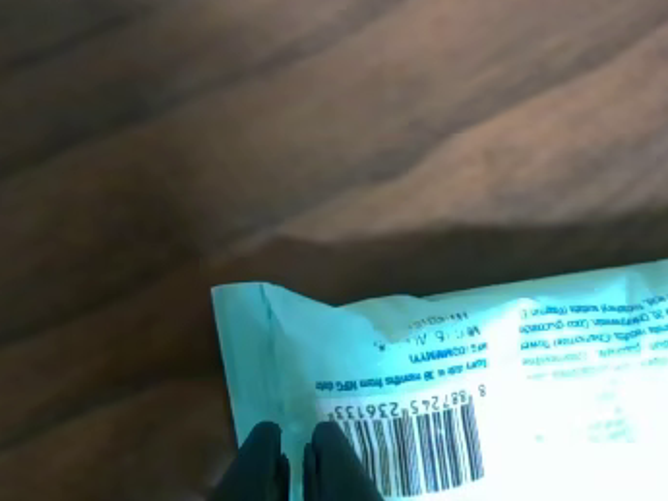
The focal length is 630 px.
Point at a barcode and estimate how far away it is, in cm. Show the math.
Pixel: (421, 449)
Opposite edges: (406, 414), (418, 494)
Size in pixels = √((418 − 406)² + (494 − 414)²) = 81 px
Real size ≈ 1.2 cm
Depth = focal length × real size / size in pixels = 630 × 1.2 / 81 = 9.3 cm
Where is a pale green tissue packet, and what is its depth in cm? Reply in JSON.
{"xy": [601, 414], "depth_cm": 9.6}
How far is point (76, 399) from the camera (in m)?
0.10
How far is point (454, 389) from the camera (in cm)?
9.4
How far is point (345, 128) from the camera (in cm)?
10.9
